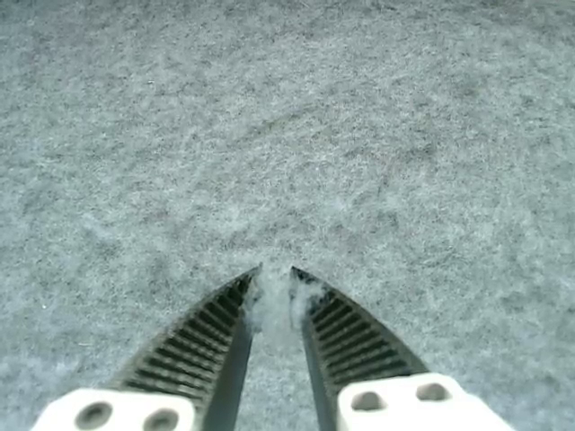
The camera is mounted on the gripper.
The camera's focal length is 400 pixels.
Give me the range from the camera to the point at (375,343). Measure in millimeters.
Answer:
98 mm
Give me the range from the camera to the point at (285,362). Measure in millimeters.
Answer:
156 mm
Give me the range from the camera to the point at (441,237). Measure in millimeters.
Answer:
174 mm
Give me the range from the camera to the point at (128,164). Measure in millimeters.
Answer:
199 mm
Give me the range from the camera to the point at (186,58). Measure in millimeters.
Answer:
227 mm
